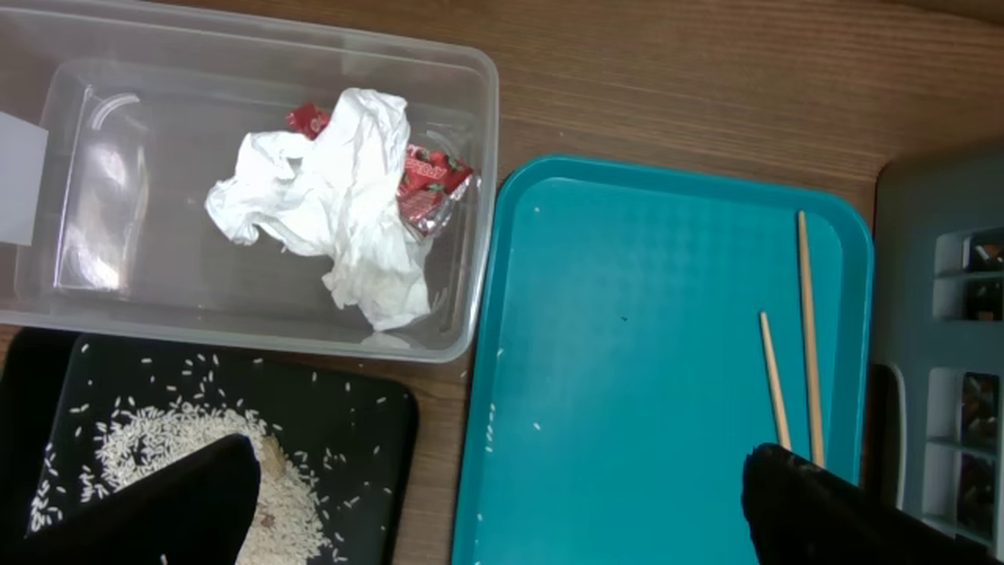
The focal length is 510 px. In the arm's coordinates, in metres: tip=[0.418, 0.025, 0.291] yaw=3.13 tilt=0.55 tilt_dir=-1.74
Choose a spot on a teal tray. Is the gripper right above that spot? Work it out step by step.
Teal tray: pixel (643, 259)
Where the gripper would land: (465, 360)
Error right in the image ≈ 0.139 m
Error up in the image ≈ 0.080 m
Image right, in the arm's axes = (cos(yaw), sin(yaw)) = (cos(3.13), sin(3.13)) = (-1.000, 0.012)
Image up, in the arm's axes = (-sin(yaw), cos(yaw)) = (-0.012, -1.000)
Move = error right * image right + error up * image up = 0.139 * (-1.000, 0.012) + 0.080 * (-0.012, -1.000) = (-0.140, -0.078) m
New position = tip + move = (0.418, 0.025) + (-0.140, -0.078) = (0.278, -0.053) m
Length of the move = sqrt((-0.140)^2 + (-0.078)^2) = 0.160 m
Lined up (within 0.02 m)? 0.160 >= 0.02, so no
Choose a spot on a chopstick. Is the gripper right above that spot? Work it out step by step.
Chopstick: pixel (764, 324)
Where the gripper would land: (465, 360)
Error right in the image ≈ 0.237 m
Error up in the image ≈ 0.030 m
Image right, in the arm's axes = (cos(yaw), sin(yaw)) = (cos(3.13), sin(3.13)) = (-1.000, 0.012)
Image up, in the arm's axes = (-sin(yaw), cos(yaw)) = (-0.012, -1.000)
Move = error right * image right + error up * image up = 0.237 * (-1.000, 0.012) + 0.030 * (-0.012, -1.000) = (-0.237, -0.027) m
New position = tip + move = (0.418, 0.025) + (-0.237, -0.027) = (0.181, -0.002) m
Length of the move = sqrt((-0.237)^2 + (-0.027)^2) = 0.239 m
Lined up (within 0.02 m)? 0.239 >= 0.02, so no
